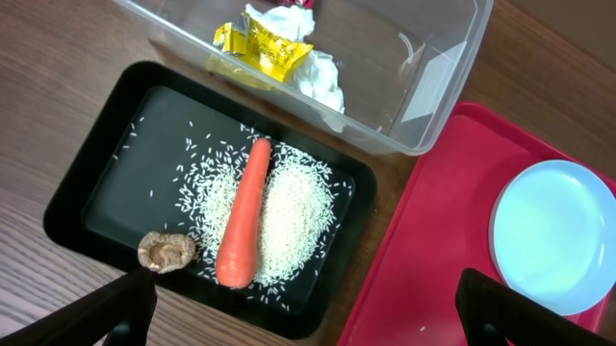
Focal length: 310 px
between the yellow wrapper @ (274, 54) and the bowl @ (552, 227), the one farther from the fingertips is the bowl.
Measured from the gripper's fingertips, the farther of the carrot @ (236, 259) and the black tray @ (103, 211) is the black tray.
